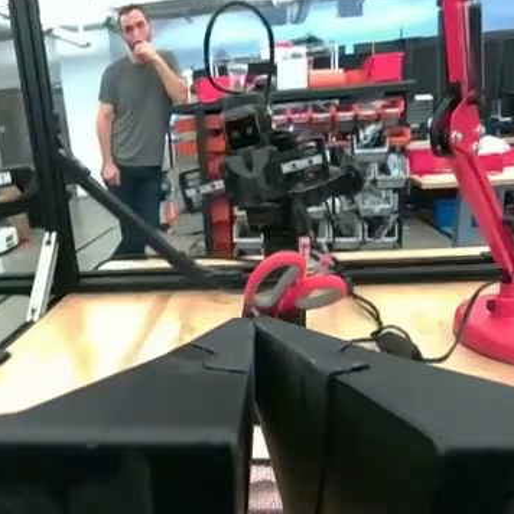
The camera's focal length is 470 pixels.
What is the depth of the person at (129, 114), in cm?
244.5
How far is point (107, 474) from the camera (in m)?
0.038
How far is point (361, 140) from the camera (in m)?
2.121
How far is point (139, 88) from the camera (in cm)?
238.3
